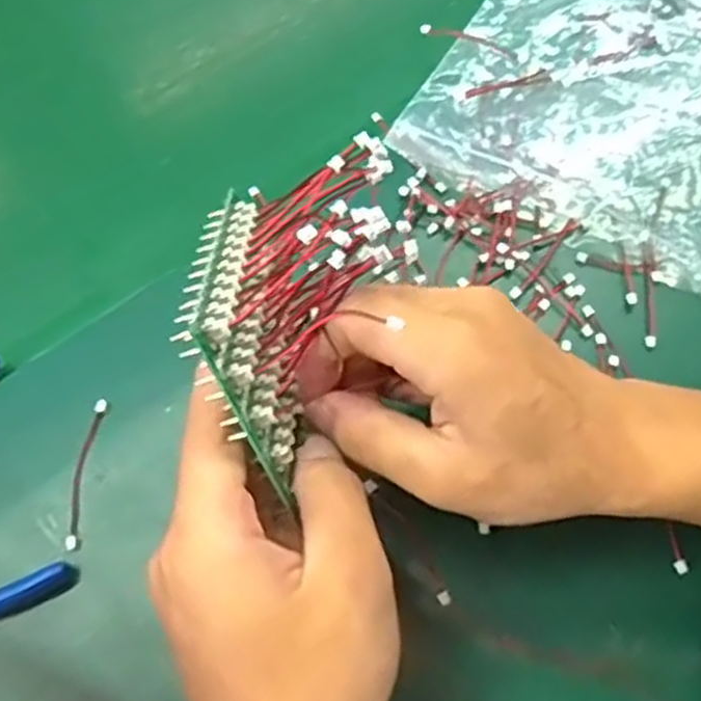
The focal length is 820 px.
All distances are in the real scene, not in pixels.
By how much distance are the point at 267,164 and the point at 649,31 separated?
0.212 meters

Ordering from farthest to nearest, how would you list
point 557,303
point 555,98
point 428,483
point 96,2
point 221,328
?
point 96,2 → point 555,98 → point 557,303 → point 428,483 → point 221,328

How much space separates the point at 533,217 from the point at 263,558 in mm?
207

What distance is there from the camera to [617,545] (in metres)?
0.324

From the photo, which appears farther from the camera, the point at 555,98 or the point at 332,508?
the point at 555,98

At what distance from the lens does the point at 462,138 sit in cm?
39.3

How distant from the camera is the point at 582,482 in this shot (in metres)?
0.269

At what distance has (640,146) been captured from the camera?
38.8cm

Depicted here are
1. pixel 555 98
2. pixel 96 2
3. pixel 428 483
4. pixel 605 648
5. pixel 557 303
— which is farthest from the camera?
pixel 96 2

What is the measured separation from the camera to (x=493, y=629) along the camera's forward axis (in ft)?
1.046

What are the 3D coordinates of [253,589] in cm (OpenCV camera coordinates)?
(-2.5, 6.6, 24.4)

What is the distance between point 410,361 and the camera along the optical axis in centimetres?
26.4

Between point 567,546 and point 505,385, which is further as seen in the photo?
point 567,546

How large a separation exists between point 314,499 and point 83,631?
0.119 m

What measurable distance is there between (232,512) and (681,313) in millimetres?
220

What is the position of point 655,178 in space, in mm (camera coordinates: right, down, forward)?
(150, -85, 382)

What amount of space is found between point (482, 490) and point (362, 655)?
61 millimetres

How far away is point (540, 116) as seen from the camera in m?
0.400

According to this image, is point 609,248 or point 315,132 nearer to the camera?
point 609,248

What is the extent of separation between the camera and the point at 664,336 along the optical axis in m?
0.353

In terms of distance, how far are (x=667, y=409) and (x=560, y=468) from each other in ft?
0.158

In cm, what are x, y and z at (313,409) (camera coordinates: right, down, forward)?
(-1.1, 2.0, 29.2)

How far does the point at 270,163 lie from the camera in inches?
16.43
